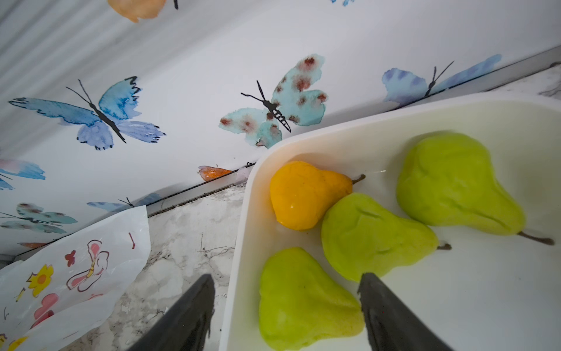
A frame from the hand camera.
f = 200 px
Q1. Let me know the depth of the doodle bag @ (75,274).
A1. 283 mm

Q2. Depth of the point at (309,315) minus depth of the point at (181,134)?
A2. -136 mm

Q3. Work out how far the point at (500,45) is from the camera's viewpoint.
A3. 214 mm

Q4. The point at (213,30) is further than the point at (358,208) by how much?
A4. 30 mm

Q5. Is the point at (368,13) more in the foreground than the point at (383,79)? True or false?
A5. True

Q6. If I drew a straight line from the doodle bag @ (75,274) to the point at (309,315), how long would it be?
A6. 353 mm

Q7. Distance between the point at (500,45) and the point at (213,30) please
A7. 305 mm

